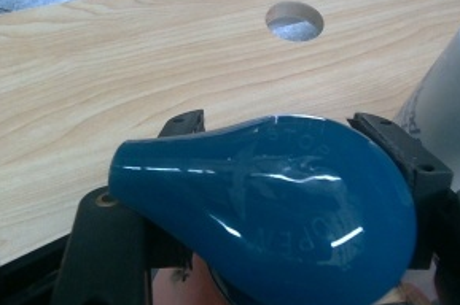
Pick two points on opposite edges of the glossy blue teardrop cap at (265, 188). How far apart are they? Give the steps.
True size: about 5.3 cm
Opposite edges: (188, 135), (399, 280)
Size in the image = sqrt((399 - 188)^2 + (280 - 135)^2) = 256 px
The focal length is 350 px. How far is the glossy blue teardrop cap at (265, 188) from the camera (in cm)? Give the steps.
Distance = focal length * true size / size in the image = 350 * 5.3 / 256 = 7.2 cm
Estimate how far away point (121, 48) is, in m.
0.27
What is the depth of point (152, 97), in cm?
24.6
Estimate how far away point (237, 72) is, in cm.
26.2
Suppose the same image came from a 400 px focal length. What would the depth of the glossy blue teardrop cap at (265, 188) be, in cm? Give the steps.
Distance = focal length * true size / size in the image = 400 * 5.3 / 256 = 8.3 cm
